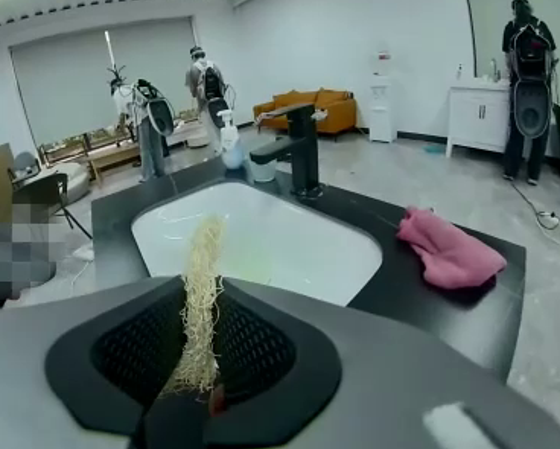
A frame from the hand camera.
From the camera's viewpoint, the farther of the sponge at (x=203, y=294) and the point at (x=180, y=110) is the point at (x=180, y=110).
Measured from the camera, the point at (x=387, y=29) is 2.43 meters away.
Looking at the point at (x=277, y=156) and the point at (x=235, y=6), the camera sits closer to the point at (x=277, y=156).
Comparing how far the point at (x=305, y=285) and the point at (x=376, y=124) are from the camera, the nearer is the point at (x=305, y=285).
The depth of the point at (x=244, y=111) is 4.51 meters.
